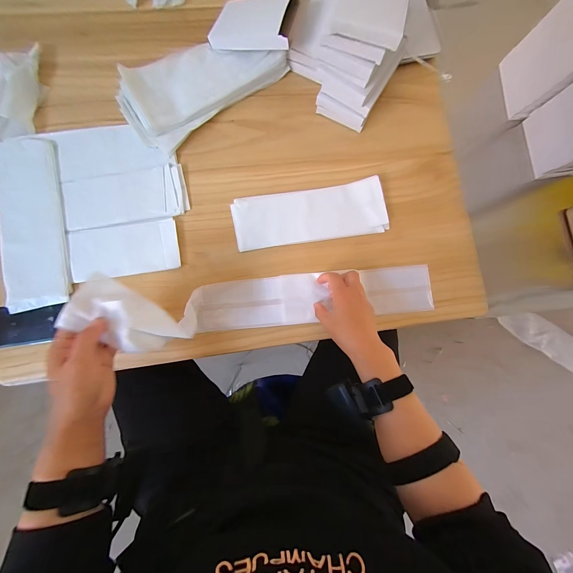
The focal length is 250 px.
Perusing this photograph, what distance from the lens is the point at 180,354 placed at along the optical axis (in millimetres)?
401

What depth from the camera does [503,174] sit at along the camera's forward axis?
57.6 cm

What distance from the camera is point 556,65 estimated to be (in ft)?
1.42

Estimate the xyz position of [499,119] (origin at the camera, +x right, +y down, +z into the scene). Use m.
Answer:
(0.466, -0.365, 0.557)

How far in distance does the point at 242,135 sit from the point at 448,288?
438mm

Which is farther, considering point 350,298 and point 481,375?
point 481,375

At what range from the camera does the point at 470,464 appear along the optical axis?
87.7 centimetres

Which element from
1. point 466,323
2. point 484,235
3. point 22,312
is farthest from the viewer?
point 466,323

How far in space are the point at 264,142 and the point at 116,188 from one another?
258 millimetres

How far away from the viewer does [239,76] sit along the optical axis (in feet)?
1.39

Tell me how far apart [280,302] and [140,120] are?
360 millimetres

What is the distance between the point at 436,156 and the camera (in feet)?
1.45

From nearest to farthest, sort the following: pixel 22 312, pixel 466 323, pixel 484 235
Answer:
pixel 22 312 < pixel 484 235 < pixel 466 323

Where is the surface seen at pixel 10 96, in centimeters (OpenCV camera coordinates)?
(-44.3, -30.4, 40.8)

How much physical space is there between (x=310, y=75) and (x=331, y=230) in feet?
0.92

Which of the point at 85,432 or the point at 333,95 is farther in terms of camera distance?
the point at 333,95

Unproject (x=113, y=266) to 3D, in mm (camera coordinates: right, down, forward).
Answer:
(-270, -31, 397)

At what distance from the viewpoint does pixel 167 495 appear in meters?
0.33

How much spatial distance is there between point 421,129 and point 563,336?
1090 millimetres

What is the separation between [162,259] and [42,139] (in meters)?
0.28

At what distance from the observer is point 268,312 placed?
405mm

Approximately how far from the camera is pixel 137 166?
420 mm
